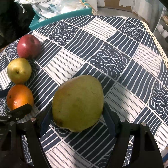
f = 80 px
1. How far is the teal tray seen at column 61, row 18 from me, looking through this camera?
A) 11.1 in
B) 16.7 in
A
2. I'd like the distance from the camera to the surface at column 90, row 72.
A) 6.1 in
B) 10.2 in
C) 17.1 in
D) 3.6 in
A
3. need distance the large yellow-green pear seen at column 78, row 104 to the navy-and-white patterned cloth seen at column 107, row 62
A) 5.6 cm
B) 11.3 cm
B
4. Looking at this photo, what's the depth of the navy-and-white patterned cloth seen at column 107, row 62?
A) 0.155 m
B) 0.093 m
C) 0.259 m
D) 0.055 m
A
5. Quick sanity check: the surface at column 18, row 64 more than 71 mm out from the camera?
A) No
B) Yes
B
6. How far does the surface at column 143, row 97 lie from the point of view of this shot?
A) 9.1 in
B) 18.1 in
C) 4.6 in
C
